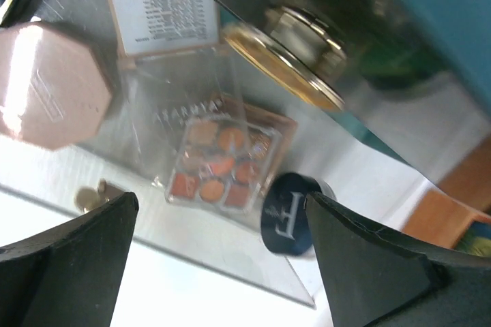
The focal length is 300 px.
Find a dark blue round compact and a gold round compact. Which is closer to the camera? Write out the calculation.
Dark blue round compact: at (288, 214), depth ≈ 21.8 cm
Gold round compact: at (280, 68), depth ≈ 8.3 cm
Depths: 8.3 < 21.8
Closer: gold round compact
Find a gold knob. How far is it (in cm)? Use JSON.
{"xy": [89, 197], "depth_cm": 17.6}
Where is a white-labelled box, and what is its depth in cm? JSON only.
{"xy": [164, 24], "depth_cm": 18.6}
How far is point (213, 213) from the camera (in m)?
0.251
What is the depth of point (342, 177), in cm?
27.5
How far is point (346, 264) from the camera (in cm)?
10.1
